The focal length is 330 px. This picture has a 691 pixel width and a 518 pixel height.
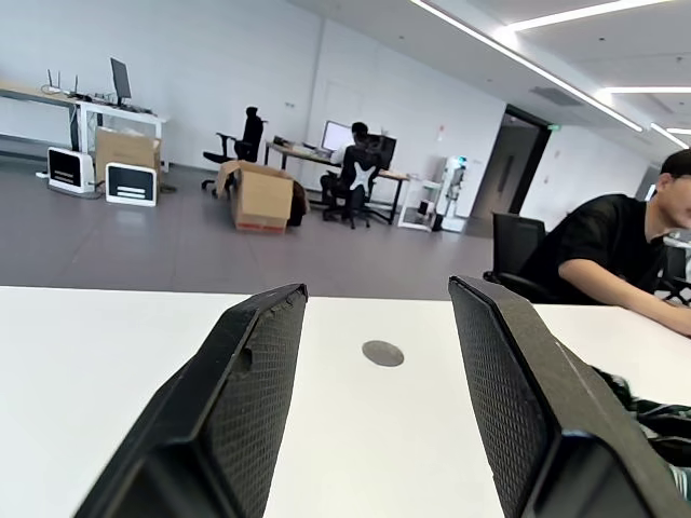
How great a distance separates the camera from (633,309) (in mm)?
913

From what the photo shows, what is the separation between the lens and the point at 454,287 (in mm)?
97

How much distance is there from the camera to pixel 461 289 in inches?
3.50

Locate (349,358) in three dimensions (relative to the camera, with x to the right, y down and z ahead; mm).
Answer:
(-8, 103, 407)

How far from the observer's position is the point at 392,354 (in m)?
0.438

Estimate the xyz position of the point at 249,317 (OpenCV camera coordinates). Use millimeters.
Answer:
(-22, 9, 69)

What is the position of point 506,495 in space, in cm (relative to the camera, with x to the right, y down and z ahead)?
(3.0, 4.3, 6.4)

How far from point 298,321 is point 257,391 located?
0.030 metres

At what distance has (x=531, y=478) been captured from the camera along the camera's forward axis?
0.186ft

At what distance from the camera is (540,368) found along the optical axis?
58mm

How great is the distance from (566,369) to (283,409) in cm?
6.2

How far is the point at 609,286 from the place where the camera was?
3.044ft

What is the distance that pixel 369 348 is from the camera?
0.438 m

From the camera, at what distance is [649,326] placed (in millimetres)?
867

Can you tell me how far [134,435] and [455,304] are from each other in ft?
0.264
